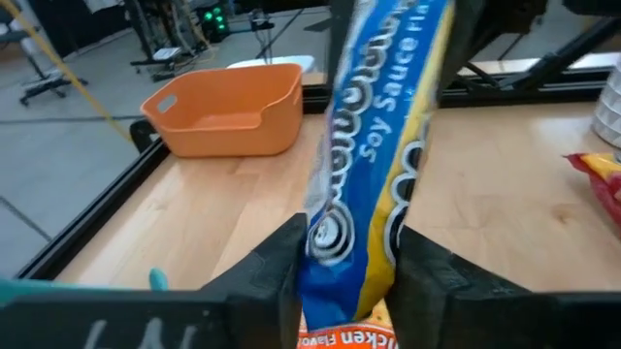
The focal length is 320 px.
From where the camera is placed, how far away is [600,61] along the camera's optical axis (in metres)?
0.481

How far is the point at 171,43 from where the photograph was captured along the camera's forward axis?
4200 mm

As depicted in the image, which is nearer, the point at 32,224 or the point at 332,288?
the point at 332,288

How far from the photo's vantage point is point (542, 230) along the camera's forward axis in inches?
10.51

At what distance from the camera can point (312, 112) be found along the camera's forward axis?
497 mm

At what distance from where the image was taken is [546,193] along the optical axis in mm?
300

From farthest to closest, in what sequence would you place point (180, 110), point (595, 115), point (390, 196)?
point (180, 110) > point (595, 115) > point (390, 196)

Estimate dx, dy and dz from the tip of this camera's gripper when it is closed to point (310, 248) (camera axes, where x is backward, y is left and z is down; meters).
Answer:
(0.027, 0.011, 0.000)

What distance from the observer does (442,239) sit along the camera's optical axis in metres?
0.274

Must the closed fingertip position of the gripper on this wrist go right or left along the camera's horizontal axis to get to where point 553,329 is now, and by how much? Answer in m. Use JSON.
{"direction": "right", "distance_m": 0.018}

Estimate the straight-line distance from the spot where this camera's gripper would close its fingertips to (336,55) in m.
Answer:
0.066

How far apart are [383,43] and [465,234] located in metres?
0.239

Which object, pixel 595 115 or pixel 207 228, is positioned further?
pixel 595 115

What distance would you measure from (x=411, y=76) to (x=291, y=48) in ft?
12.094

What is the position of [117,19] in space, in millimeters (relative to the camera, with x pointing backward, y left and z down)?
(-5161, 3236, -2624)

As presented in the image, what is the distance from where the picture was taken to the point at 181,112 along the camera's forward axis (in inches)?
18.78

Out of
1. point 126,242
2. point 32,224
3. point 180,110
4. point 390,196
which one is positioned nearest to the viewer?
point 390,196

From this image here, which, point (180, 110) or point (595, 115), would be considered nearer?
point (595, 115)

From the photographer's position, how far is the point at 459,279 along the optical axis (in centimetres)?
6.2

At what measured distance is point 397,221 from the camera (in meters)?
0.078

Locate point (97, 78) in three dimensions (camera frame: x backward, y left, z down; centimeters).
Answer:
(-396.2, 274.2, -127.2)

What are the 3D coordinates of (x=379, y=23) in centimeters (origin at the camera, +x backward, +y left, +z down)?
(-8.6, -1.9, -4.3)

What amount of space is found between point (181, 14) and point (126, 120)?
2.156 metres

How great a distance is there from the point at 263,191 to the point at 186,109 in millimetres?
223

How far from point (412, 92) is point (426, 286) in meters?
0.047

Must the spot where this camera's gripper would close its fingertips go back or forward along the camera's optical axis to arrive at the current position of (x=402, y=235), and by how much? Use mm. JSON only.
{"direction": "back", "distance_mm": 24}

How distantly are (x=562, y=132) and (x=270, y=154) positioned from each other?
359 mm
